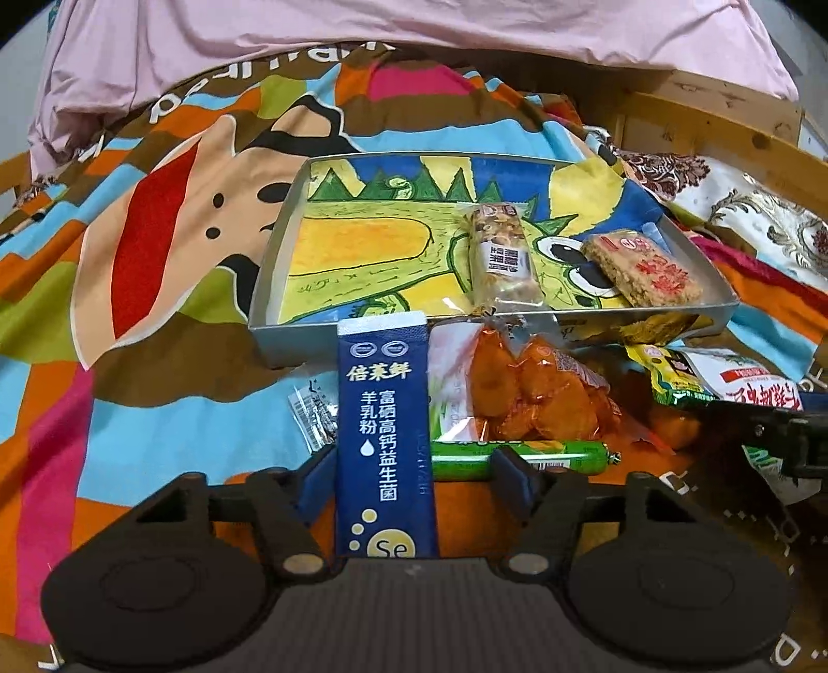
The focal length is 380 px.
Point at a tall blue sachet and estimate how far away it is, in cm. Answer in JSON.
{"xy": [385, 430], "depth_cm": 15.2}
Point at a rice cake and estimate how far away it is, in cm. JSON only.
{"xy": [641, 269], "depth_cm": 25.8}
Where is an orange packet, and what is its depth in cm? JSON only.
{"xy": [527, 392], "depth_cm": 17.8}
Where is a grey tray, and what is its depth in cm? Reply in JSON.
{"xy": [290, 228], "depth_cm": 29.4}
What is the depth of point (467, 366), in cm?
18.5
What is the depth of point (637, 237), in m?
0.294
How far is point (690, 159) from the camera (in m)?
0.376
